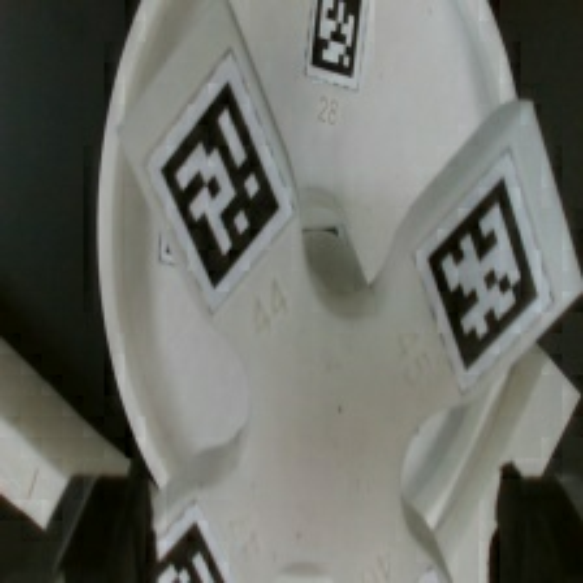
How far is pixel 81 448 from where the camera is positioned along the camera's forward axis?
21.3cm

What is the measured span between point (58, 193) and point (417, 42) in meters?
0.179

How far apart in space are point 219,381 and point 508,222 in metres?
0.154

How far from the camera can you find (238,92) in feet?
0.308

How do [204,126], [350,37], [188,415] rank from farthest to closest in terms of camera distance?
[188,415] > [350,37] > [204,126]

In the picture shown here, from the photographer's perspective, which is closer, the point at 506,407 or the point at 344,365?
the point at 344,365

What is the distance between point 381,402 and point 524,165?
46mm

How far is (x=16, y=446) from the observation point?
0.646 ft

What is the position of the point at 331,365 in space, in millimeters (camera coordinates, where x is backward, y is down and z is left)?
(-103, 11, -9)

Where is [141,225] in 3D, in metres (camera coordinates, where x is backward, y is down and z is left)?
(-0.203, -0.017, 0.076)

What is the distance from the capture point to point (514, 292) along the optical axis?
0.102 meters

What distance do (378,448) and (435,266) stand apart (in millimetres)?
30

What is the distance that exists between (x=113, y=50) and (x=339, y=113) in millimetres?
109

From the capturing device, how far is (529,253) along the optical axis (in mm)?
101

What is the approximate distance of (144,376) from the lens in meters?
0.211

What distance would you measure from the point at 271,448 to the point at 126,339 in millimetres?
125

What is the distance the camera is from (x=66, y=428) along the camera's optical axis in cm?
21.3

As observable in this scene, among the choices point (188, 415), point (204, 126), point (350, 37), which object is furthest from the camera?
point (188, 415)

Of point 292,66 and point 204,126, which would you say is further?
point 292,66

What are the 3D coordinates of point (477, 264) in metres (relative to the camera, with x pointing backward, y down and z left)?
(-0.101, -0.003, -0.045)

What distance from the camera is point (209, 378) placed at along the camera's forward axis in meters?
0.217

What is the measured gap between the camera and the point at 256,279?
100mm
